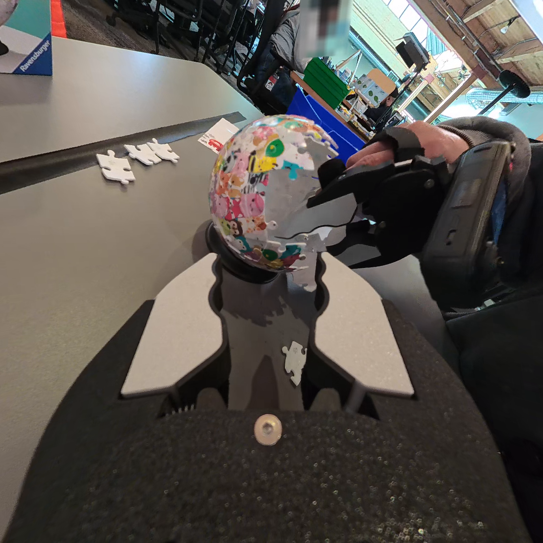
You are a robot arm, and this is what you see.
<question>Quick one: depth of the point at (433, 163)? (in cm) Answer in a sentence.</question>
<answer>Along the camera's viewing axis, the point at (433, 163) is 15.8 centimetres out.</answer>
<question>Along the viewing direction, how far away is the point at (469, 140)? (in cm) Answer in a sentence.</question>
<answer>The z-distance from the camera to the point at (469, 140) is 20.5 centimetres.</answer>
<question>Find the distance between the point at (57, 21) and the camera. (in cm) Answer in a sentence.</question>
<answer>The point at (57, 21) has a depth from the camera of 113.7 centimetres.</answer>
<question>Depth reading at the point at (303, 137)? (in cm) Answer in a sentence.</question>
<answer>Measured from the camera, the point at (303, 137) is 14.3 centimetres away.</answer>
